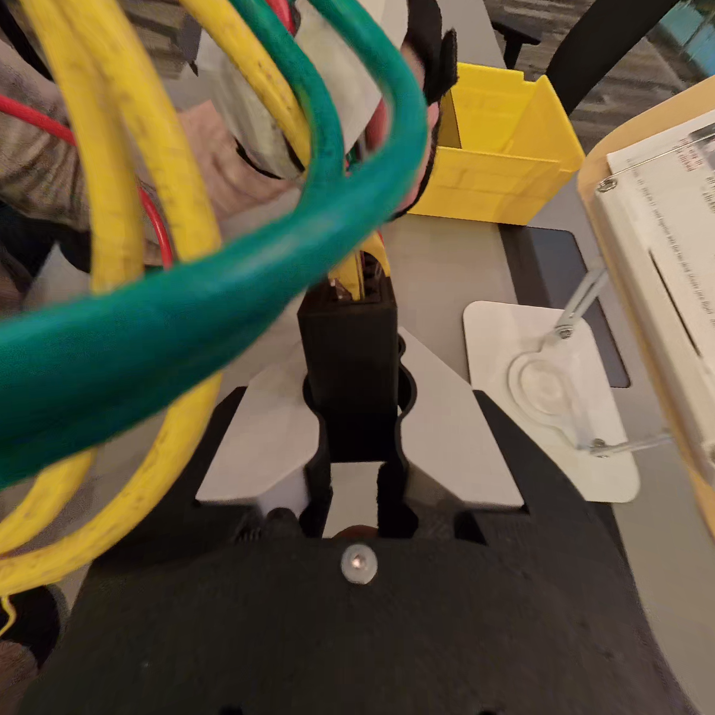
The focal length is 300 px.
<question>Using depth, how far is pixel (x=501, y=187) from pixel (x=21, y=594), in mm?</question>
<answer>607 mm</answer>
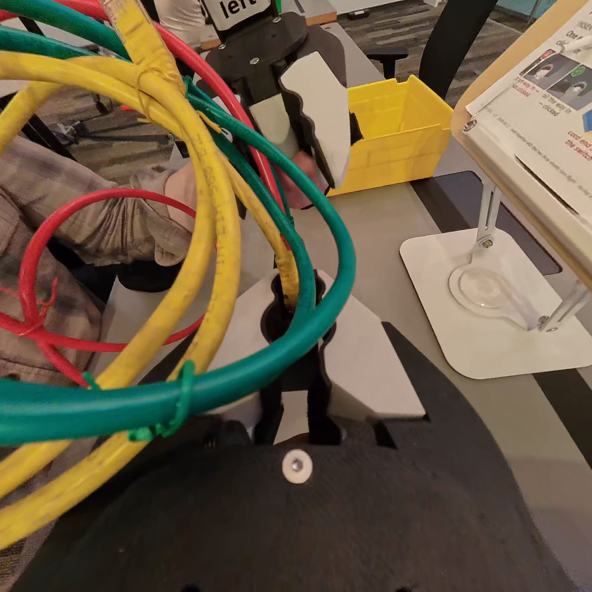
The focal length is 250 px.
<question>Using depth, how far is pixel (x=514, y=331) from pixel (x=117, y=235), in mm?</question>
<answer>544 mm</answer>
